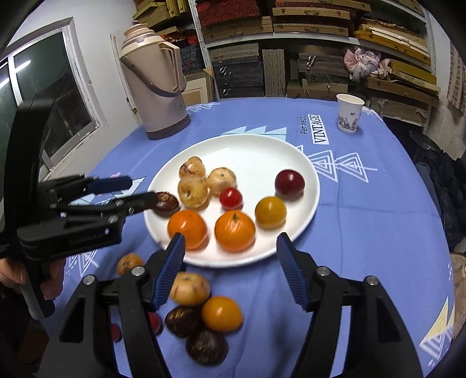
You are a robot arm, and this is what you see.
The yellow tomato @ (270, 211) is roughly 3.8 cm across.
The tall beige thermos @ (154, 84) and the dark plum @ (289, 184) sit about 42.0 cm from each other.
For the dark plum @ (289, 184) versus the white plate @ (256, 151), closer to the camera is the dark plum.
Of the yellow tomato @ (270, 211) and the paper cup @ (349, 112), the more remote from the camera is the paper cup.
